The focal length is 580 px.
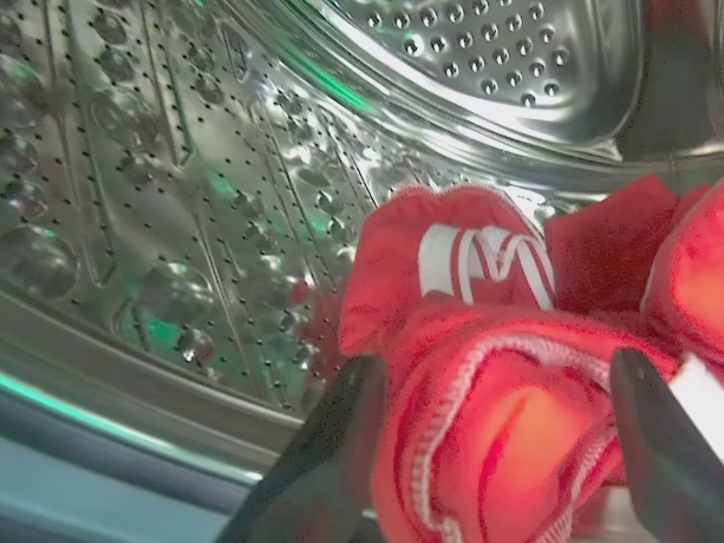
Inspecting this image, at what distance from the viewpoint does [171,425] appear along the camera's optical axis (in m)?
0.15

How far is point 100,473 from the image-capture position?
134 mm

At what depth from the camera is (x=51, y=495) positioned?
0.13 m

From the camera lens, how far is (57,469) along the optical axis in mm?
132

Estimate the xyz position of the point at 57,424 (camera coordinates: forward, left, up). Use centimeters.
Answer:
(13.8, 6.4, -3.4)

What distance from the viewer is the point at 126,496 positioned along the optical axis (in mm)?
133

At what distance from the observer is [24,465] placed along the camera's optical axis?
0.13 meters

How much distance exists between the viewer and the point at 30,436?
134 millimetres

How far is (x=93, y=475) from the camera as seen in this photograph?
0.13 m

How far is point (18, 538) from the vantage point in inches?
4.78

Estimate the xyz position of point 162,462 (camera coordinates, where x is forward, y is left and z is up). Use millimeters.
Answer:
(140, 44, -44)
